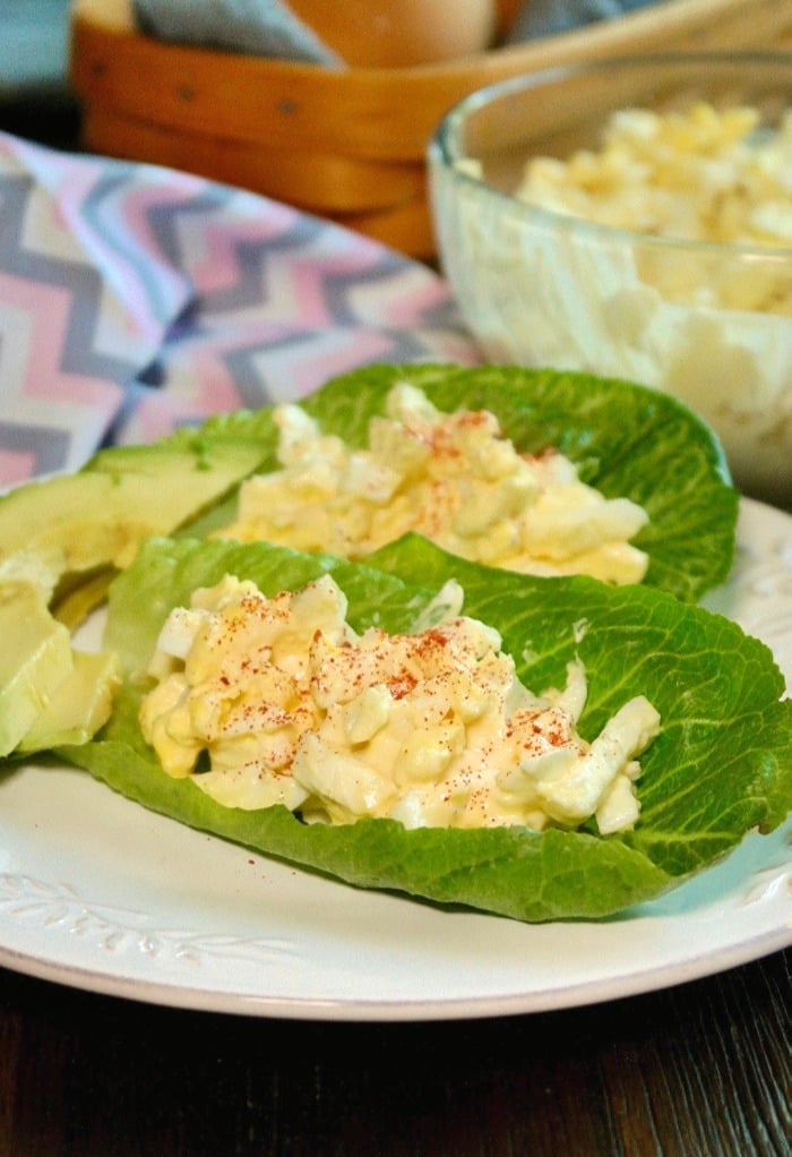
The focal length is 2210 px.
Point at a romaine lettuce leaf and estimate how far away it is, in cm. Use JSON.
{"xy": [540, 628], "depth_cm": 48.2}
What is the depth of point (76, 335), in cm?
69.0
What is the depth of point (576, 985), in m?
0.400
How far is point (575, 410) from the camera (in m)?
0.577
